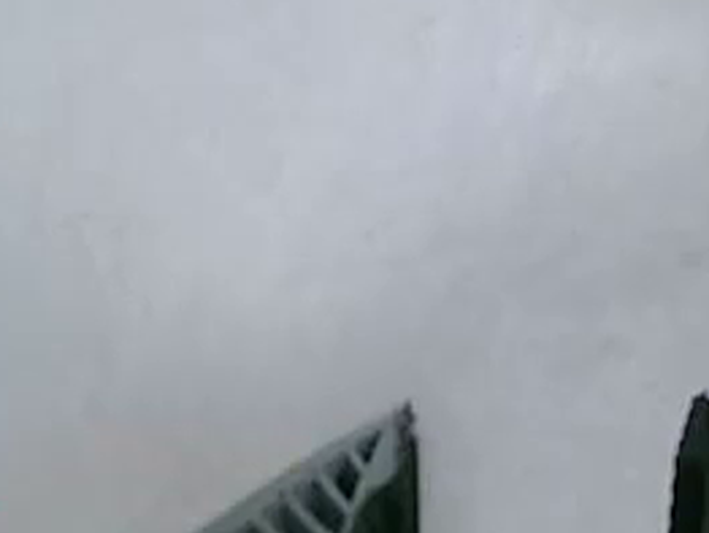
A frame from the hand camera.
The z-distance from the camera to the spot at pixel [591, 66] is 25 cm.
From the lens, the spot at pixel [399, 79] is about 26 cm away.
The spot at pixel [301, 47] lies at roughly 27 cm from the camera.
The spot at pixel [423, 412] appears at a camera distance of 23 cm.
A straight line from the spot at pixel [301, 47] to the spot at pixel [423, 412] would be 9 cm long.
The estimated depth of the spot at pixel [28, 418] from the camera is 25 cm.
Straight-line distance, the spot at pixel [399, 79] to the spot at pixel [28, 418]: 10 cm.
